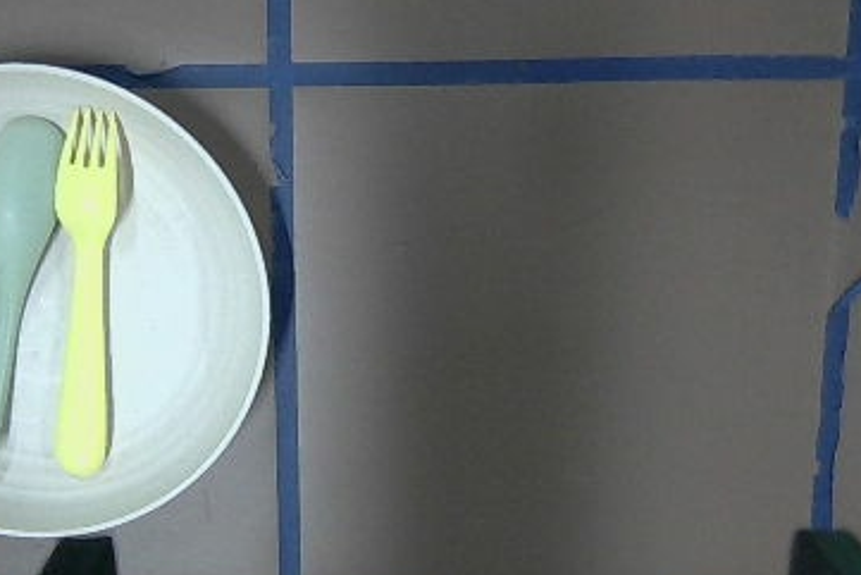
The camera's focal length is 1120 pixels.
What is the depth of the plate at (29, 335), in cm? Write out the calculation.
Physical size: about 20.5 cm
Endpoints: (29, 65), (29, 535)
Apparent size = 535 - 65 = 470 px
Distance = focal length * physical size / apparent size = 1120 * 20.5 / 470 = 48.9 cm
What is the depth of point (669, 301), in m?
0.484
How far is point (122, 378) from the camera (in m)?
0.492
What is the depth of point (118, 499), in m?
0.494
